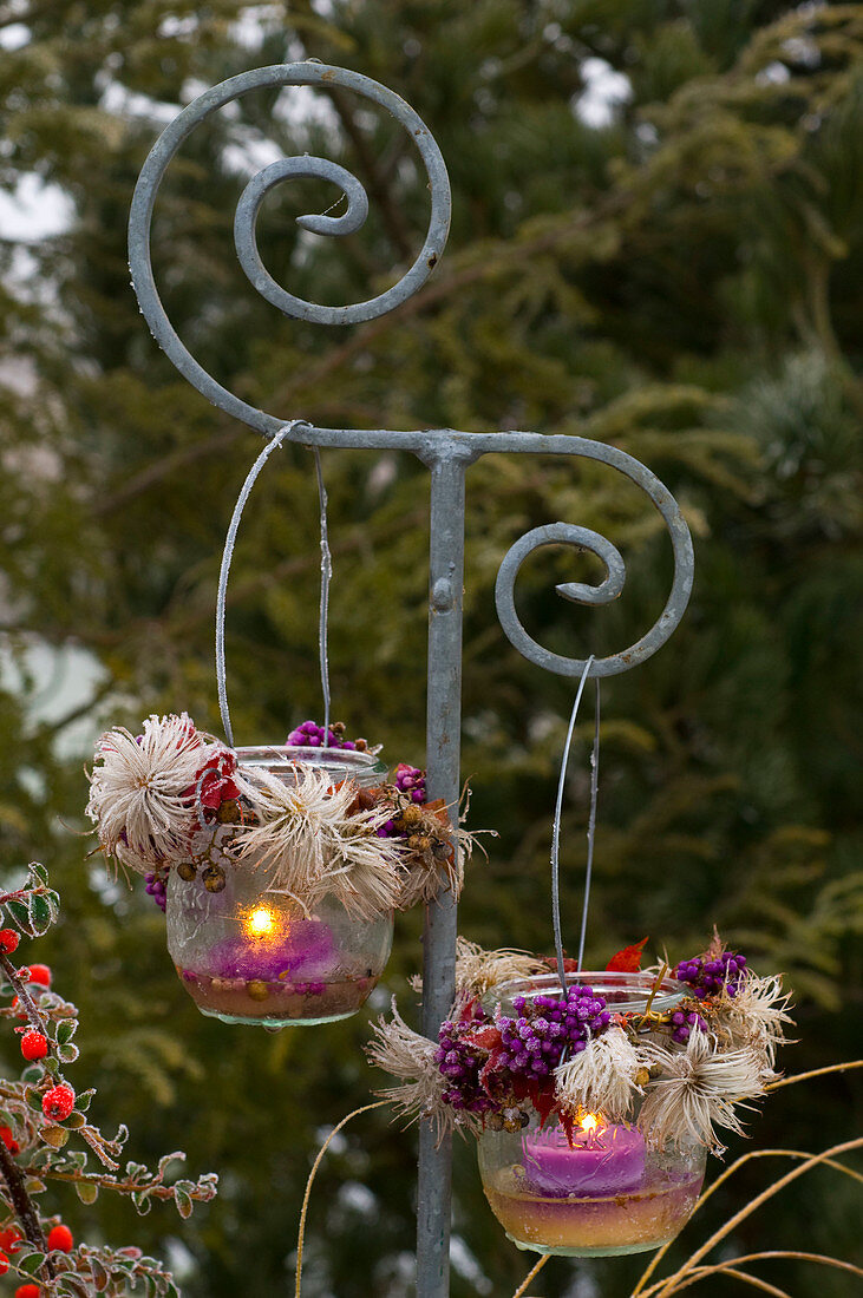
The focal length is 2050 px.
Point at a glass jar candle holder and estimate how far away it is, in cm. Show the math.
Pixel: (273, 929)
Edges: (255, 1022), (312, 749)
Span in the image = sqrt((312 - 255)^2 + (1022 - 749)^2) = 279 px
True span ≈ 10.9 cm
Depth = focal length * true span / span in the image = 2050 * 10.9 / 279 = 80.1 cm
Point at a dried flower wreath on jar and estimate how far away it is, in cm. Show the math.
Pixel: (589, 1085)
Edges: (399, 1107), (772, 1064)
Span in the image = sqrt((772 - 399)^2 + (1107 - 1064)^2) = 375 px
True span ≈ 14.6 cm
Depth = focal length * true span / span in the image = 2050 * 14.6 / 375 = 79.8 cm
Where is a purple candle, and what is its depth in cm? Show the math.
Pixel: (275, 949)
Edges: (209, 955), (335, 944)
Span in the image = sqrt((335 - 209)^2 + (955 - 944)^2) = 126 px
True span ≈ 4.9 cm
Depth = focal length * true span / span in the image = 2050 * 4.9 / 126 = 79.7 cm
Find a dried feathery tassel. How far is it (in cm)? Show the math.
Pixel: (321, 843)
Edges: (252, 795), (397, 893)
Span in the image = sqrt((397 - 252)^2 + (893 - 795)^2) = 175 px
True span ≈ 6.7 cm
Depth = focal length * true span / span in the image = 2050 * 6.7 / 175 = 78.5 cm
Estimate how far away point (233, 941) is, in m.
0.804
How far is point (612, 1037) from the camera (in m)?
0.776
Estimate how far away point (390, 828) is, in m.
0.821
